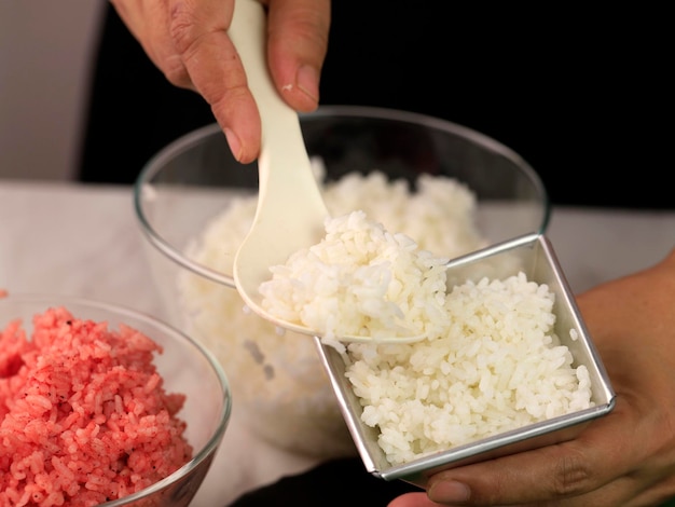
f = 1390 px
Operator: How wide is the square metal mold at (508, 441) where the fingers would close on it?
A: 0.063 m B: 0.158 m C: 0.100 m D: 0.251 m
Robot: C
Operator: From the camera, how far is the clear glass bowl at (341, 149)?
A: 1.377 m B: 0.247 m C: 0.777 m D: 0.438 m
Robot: C
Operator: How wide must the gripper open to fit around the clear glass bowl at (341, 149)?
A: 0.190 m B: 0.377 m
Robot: A
